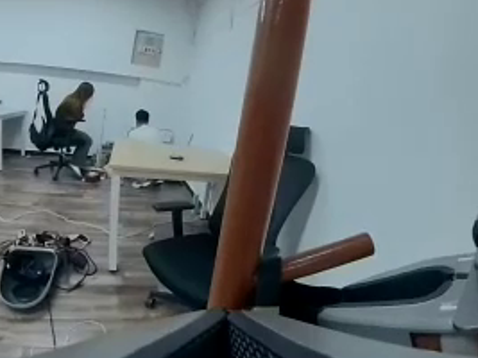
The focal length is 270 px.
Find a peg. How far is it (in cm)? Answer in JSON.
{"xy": [333, 258], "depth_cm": 17.2}
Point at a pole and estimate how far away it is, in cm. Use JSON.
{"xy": [280, 31], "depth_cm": 14.2}
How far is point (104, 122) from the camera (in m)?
4.22
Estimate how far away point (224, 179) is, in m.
1.76
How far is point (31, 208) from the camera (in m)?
2.30
